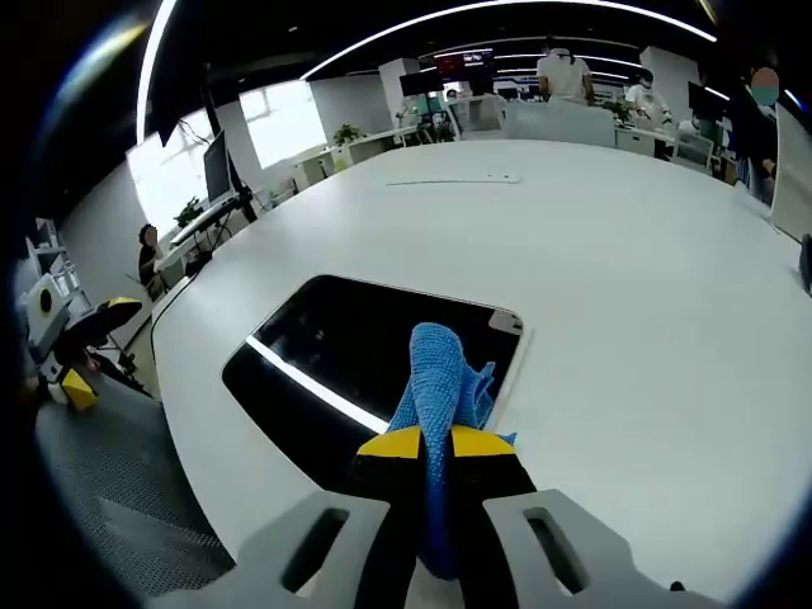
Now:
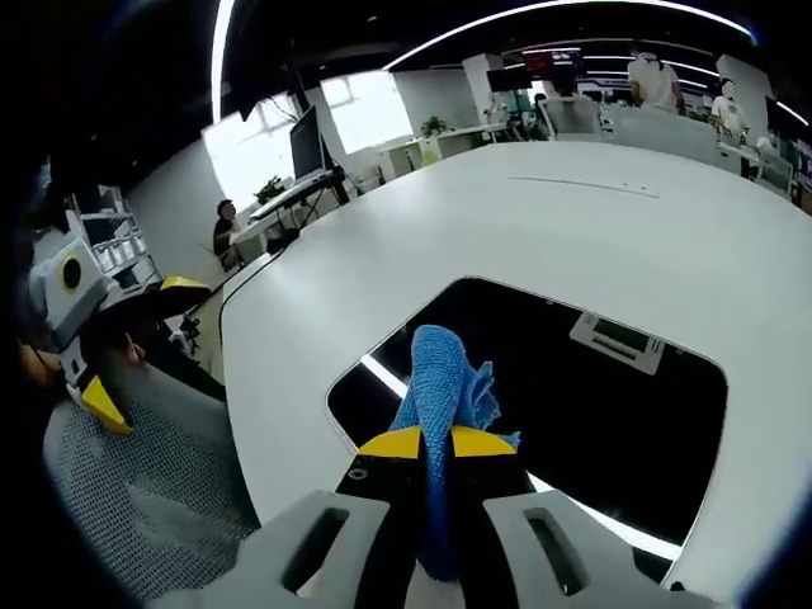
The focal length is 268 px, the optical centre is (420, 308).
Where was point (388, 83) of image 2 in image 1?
[305, 92]
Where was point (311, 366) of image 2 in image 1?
[217, 357]
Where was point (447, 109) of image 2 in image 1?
[361, 115]
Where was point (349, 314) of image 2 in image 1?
[242, 316]
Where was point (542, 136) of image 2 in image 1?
[450, 136]
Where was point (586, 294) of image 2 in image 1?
[406, 275]
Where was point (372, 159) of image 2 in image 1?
[286, 171]
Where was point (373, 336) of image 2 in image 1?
[256, 329]
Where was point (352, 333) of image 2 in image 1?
[243, 329]
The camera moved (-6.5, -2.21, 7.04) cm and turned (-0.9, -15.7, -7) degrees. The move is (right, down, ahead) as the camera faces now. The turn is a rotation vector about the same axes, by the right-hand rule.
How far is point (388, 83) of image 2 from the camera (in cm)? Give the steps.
In image 1: (305, 92)
Lens distortion: too large to triangulate
Depth ≈ 402.9 cm
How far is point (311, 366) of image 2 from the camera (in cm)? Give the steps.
In image 1: (217, 357)
Lens distortion: too large to triangulate
Depth ≈ 20.7 cm
